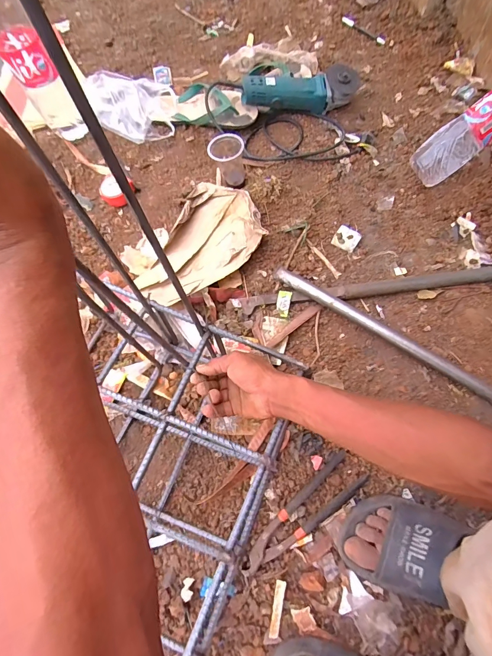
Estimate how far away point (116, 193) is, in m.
0.732
